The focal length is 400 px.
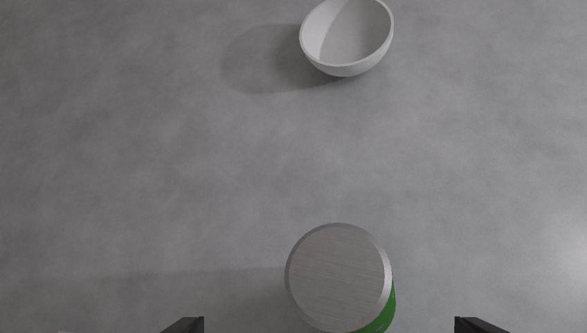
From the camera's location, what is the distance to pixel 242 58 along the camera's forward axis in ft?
1.65

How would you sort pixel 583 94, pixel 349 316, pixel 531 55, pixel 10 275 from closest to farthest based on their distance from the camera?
pixel 349 316
pixel 583 94
pixel 531 55
pixel 10 275

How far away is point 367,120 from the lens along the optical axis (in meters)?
0.42

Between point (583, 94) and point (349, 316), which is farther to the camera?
point (583, 94)

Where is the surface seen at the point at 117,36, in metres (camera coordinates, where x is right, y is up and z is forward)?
(-0.256, 0.189, 0.583)

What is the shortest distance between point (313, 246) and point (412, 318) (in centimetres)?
13.9

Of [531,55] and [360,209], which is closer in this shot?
[360,209]

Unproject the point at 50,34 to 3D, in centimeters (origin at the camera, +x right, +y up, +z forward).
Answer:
(-37.9, 20.6, 62.5)

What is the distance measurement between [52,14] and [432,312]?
0.70 m

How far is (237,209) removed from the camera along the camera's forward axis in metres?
0.41

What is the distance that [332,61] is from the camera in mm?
461

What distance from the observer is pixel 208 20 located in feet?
1.80

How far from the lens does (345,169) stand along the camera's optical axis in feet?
1.32

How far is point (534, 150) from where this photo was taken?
0.37m

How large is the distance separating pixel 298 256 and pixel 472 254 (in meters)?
0.17

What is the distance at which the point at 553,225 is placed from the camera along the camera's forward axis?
0.34 meters

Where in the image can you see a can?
(340,280)

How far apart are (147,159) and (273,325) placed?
24.2cm

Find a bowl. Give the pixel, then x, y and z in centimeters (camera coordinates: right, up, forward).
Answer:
[347,35], at (6.3, 15.3, 47.1)
